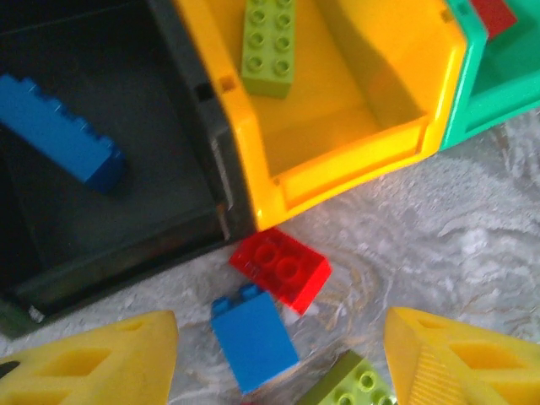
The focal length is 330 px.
> Is a left pan the correct fix for the long blue brick at 59,139 being off-centre?
yes
> If the image were mistakenly rotated a full 360 degrees, which side of centre would the long blue brick at 59,139 land on, right or left?
left
